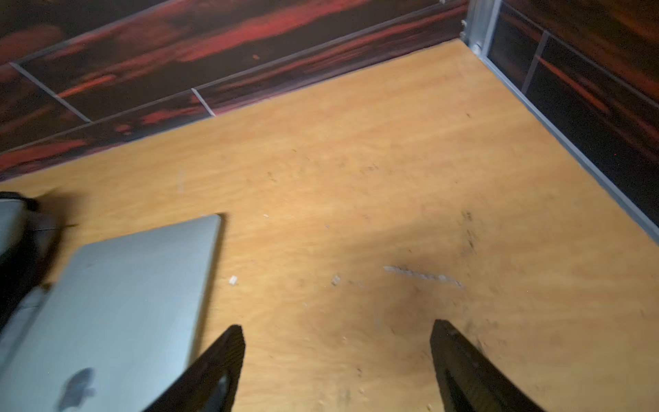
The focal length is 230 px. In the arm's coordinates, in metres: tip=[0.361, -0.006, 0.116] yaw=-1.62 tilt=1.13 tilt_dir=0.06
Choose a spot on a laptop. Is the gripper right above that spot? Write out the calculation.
Laptop: pixel (118, 303)
Where the gripper would land: (361, 364)
Gap right in the picture ≈ -0.266 m
Gap up in the picture ≈ 0.055 m
Picture right, in the arm's axes = (cos(yaw), sin(yaw)) = (cos(-1.62), sin(-1.62)) = (-0.049, -0.999)
Picture up, in the arm's axes = (-sin(yaw), cos(yaw)) = (0.999, -0.049)
Move = gap right × picture right + gap up × picture up = -0.266 × (-0.049, -0.999) + 0.055 × (0.999, -0.049) = (0.068, 0.263) m
Target = tip + move = (0.361, -0.006) + (0.068, 0.263) = (0.429, 0.257) m
Distance to move = √(0.068² + 0.263²) = 0.272 m
Lined up (within 0.02 m)? 0.272 ≥ 0.02, so no
